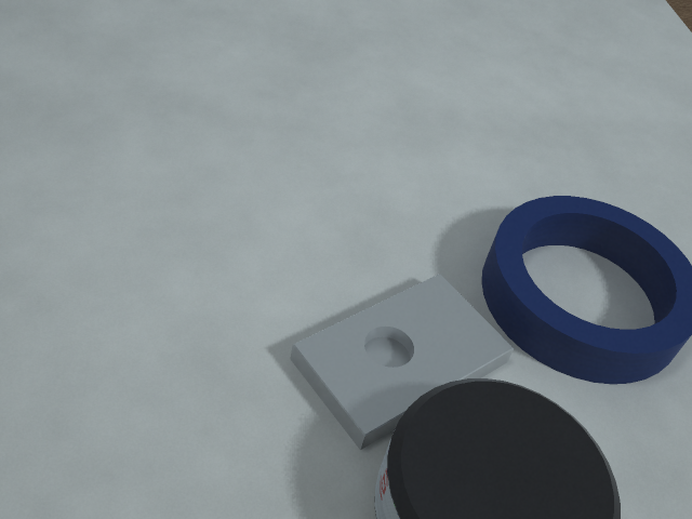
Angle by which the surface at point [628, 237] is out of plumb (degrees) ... 1
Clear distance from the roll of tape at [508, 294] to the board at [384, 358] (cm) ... 1
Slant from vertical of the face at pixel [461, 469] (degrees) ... 90
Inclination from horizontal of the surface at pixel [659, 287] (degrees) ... 90
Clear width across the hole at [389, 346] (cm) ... 2
